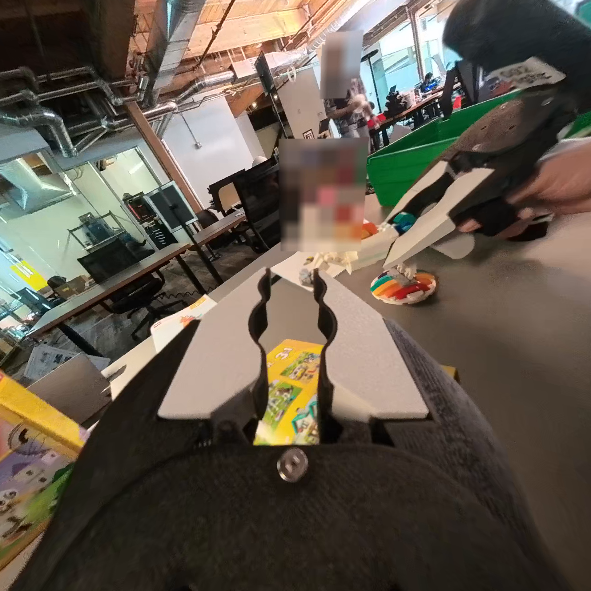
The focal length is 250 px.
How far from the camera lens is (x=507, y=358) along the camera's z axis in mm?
172

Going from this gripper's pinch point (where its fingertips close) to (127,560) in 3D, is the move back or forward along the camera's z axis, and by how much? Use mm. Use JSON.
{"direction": "back", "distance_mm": 113}

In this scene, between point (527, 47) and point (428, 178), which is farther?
point (428, 178)

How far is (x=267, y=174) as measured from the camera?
1982mm

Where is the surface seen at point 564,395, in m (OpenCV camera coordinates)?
(0.154, 0.057, 0.142)

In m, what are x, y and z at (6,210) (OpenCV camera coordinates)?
(-5.178, -1.522, 4.435)

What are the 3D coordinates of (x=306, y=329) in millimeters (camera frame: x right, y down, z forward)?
(13, 41, 294)

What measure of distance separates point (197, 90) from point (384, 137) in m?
3.711

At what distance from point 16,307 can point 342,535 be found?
6652 mm

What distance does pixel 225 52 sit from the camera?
495.5cm

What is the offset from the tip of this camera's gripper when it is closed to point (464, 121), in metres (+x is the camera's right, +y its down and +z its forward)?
(0.332, -0.328, 0.336)

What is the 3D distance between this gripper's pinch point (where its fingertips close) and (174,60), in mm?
4847

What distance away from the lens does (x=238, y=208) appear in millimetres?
2769

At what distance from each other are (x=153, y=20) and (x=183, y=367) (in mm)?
4604

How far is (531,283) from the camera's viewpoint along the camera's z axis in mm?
214

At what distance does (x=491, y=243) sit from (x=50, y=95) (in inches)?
205.25

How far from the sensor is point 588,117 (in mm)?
342

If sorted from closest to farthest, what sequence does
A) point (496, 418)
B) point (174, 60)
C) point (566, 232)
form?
point (496, 418) < point (566, 232) < point (174, 60)

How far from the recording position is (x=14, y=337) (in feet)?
14.568

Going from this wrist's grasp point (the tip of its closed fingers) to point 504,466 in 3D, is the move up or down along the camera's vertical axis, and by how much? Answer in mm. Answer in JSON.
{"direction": "down", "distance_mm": 52}

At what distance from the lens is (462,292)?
9.37 inches

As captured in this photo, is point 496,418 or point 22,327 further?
point 22,327

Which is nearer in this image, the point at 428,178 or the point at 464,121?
the point at 428,178

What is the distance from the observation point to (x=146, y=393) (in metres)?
0.068

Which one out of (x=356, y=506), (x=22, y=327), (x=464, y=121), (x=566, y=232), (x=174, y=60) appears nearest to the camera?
(x=356, y=506)

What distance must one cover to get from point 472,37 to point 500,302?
188mm

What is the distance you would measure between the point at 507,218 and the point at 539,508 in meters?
0.177
